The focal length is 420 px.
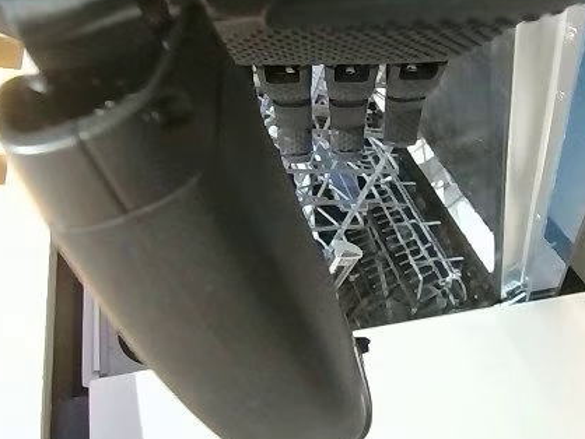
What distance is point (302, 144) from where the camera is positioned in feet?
0.603

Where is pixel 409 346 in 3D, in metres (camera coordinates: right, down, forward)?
(0.151, 0.163, 0.542)

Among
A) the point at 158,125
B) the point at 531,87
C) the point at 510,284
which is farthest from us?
the point at 510,284

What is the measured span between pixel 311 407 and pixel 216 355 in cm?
2.4

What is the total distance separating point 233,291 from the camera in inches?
2.45

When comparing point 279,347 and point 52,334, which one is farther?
point 52,334

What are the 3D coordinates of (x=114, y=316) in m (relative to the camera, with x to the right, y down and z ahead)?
(-0.027, 0.015, 0.065)

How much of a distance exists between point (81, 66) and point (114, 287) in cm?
2.8

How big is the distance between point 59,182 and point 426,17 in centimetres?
5.9

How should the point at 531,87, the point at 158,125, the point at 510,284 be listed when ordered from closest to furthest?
the point at 158,125
the point at 531,87
the point at 510,284

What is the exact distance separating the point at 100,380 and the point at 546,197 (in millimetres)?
464

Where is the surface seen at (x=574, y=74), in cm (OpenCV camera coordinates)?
(20.4, -10.5, 30.6)

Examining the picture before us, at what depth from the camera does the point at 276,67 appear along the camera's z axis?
0.133 metres

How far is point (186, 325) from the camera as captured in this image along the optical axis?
0.207 ft

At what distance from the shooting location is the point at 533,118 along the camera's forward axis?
1.131 feet

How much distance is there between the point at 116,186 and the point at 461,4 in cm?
5.5

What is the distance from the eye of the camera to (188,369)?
68mm

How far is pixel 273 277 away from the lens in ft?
0.216

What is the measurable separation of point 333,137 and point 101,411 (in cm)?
30.4

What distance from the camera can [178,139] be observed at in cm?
5.2

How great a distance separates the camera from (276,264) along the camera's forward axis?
6.6 centimetres

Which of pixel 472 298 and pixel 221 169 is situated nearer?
pixel 221 169

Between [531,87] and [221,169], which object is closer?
[221,169]
